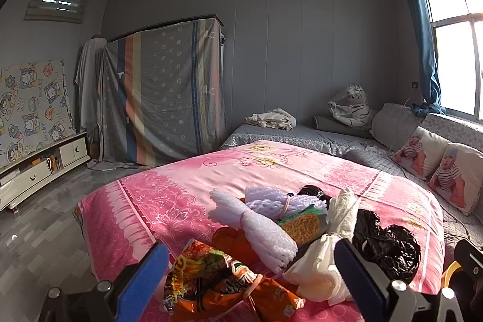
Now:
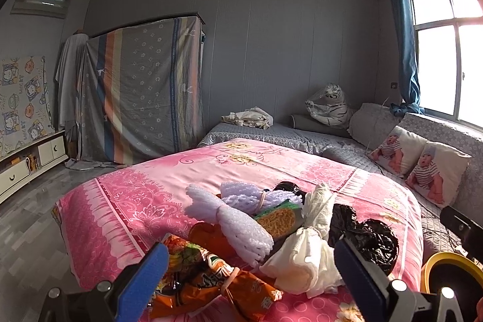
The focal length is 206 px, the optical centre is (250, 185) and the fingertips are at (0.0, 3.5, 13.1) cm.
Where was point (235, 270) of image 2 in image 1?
[259, 277]
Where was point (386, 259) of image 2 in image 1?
[408, 267]
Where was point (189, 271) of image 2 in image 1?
[212, 277]
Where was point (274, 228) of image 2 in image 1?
[298, 234]
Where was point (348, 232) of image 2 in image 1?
[371, 238]
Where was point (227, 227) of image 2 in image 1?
[252, 233]
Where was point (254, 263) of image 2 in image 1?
[277, 269]
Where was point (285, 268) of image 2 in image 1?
[309, 276]
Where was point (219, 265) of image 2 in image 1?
[243, 272]
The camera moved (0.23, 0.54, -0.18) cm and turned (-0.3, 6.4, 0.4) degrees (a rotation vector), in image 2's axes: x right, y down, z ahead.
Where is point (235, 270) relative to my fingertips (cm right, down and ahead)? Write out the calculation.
Match in image 1: (259, 277)
Lens distortion: small
Corrected for the turn = (259, 277) rotated by (0.3, -6.4, -0.4) degrees = (237, 276)
Parallax in y = 276 - 270 = 6 px, too small to triangulate
Depth by eye ≈ 18.0 cm
Right of the camera ≈ -1.4 cm
Down from the camera ≈ 8.0 cm
Offset = (right, down, depth) - fingertips = (-1.4, 8.0, 18.0) - (0.0, 3.5, 13.1) = (-1.4, 4.5, 4.9) cm
Between the fingers? no
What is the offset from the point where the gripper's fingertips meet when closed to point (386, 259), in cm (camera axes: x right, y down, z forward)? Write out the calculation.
Match in image 1: (408, 267)
Lens distortion: too large to triangulate
Depth by eye ≈ 19.8 cm
Right of the camera ≈ 16.6 cm
Down from the camera ≈ 9.0 cm
Offset = (right, down, depth) - fingertips = (16.6, 9.0, 19.8) - (0.0, 3.5, 13.1) = (16.6, 5.5, 6.7) cm
Between the fingers? no
